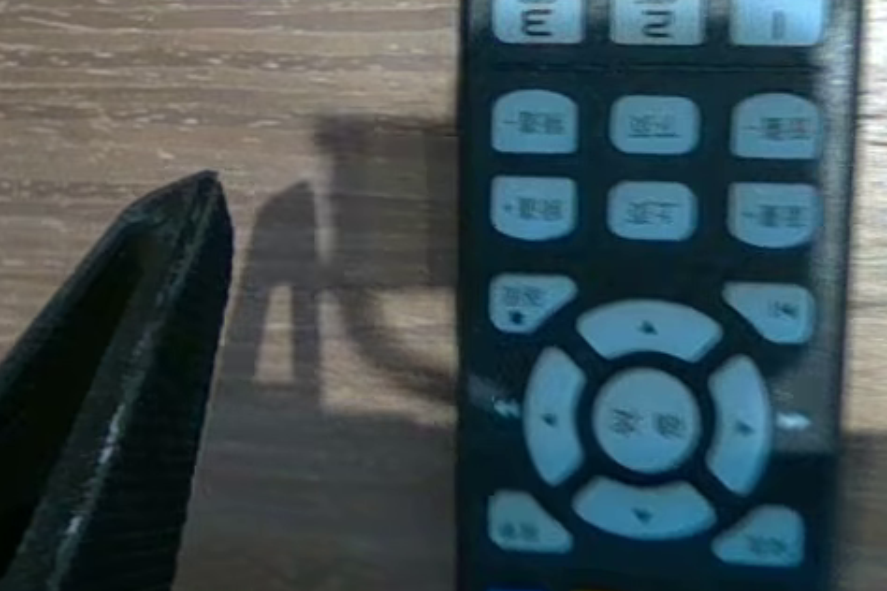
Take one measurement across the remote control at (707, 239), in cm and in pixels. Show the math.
Actual size: about 4.7 cm
Endpoints: (462, 234), (846, 242)
Size in the image = sqrt((846 - 462)^2 + (242 - 234)^2) = 384 px
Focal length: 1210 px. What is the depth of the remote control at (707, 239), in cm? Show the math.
Distance = focal length * actual size / size in the image = 1210 * 4.7 / 384 = 14.8 cm
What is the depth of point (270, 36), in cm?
17.3
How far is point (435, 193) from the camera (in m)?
0.172
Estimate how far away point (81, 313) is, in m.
0.093
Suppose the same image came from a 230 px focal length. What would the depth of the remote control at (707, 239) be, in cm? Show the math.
Distance = focal length * actual size / size in the image = 230 * 4.7 / 384 = 2.8 cm
